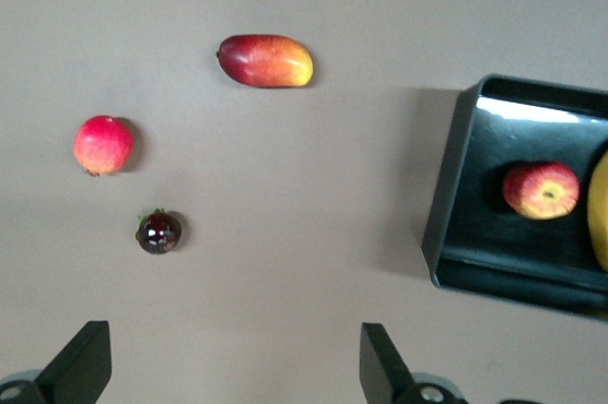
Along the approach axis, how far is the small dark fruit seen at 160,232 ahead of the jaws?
About 16.5in along the axis.
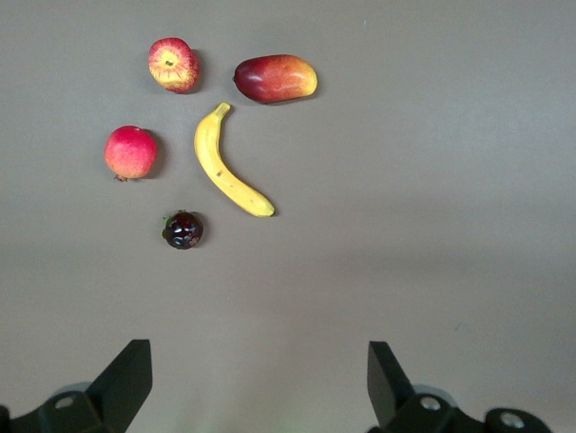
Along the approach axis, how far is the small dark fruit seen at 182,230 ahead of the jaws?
About 16.4in along the axis.
